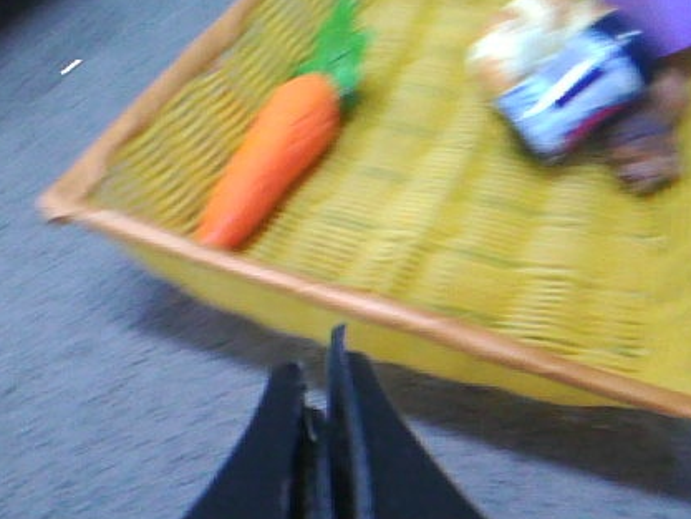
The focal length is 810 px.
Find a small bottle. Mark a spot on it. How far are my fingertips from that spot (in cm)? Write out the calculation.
Where the fingertips would meet: pixel (329, 423), depth ≈ 11.7 cm
Small bottle: pixel (602, 70), depth ≈ 42.6 cm
Ahead = object depth - fingertip depth = 42.6 - 11.7 = 30.9 cm
Right of the fingertips ≈ 15.0 cm
Down from the fingertips ≈ -9.9 cm
Distance = √(ahead² + right² + down²) = √(30.9² + 15.0² + (-9.9)²) = 35.7 cm
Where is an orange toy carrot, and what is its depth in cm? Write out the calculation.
Pixel: (297, 126)
Opposite edges: (261, 107), (323, 152)
Span in pixels = √((323 - 261)² + (152 - 107)²) = 77 px
Real span ≈ 4.1 cm
Depth = focal length × real span / span in pixels = 810 × 4.1 / 77 = 43.1 cm
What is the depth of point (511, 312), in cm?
37.5
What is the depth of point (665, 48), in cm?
47.8
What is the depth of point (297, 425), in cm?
9.2
